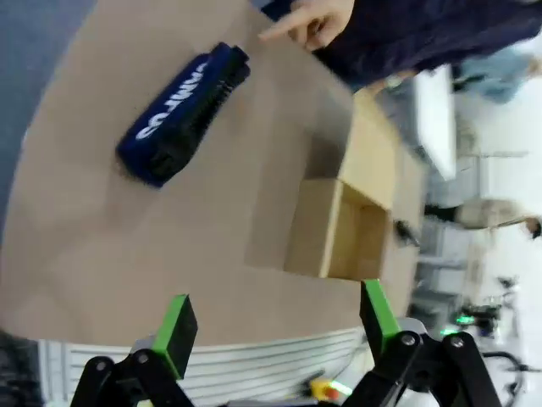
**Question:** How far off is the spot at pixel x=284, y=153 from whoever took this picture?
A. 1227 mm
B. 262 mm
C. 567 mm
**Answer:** C

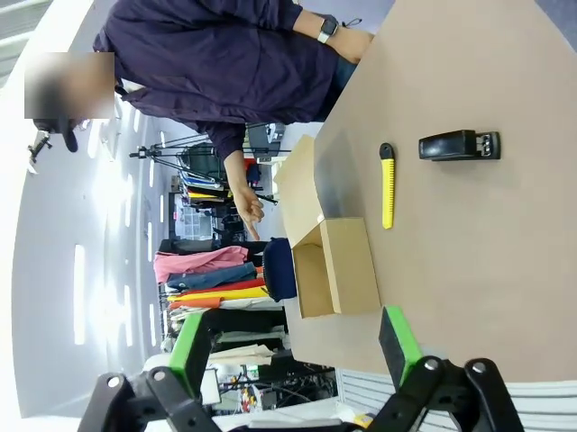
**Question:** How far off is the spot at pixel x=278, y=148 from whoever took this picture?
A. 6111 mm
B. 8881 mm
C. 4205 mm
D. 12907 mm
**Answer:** C

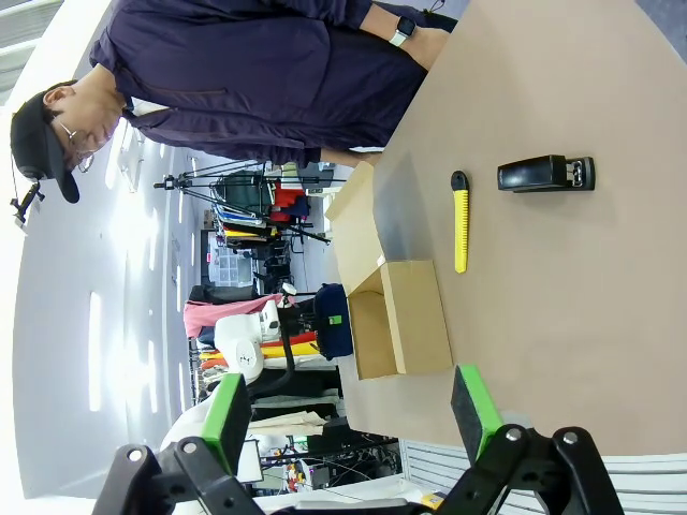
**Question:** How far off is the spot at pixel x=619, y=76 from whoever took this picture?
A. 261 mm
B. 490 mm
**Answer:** A

